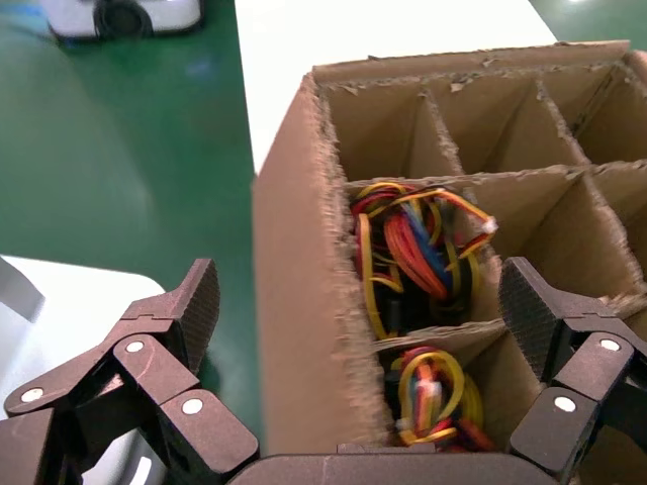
Quick one: how much further out is the point at (160, 120) than the point at (402, 461)?
A. 1.393 m B. 2.208 m
A
Quick one: how much further out is the point at (10, 85) than the point at (642, 312)?
A. 2.753 m B. 1.271 m C. 5.965 m
B
Quick one: how much further out is the point at (453, 249) than the point at (432, 397)?
A. 0.098 m B. 0.049 m C. 0.035 m D. 0.069 m
B
So how far is the point at (10, 85) from the point at (432, 397)?
A. 1.830 m B. 6.953 m C. 3.567 m
A
Tell me the distance between the camera and the point at (230, 137).
A. 0.940 m B. 1.433 m C. 2.183 m
B
Now find how far the point at (402, 461) is from the point at (160, 120).
A. 1.559 m B. 0.791 m C. 1.111 m D. 2.189 m
A
Using depth, how far is the point at (642, 312) from the point at (453, 249)?
A. 0.189 m B. 0.111 m C. 0.322 m D. 0.550 m
B
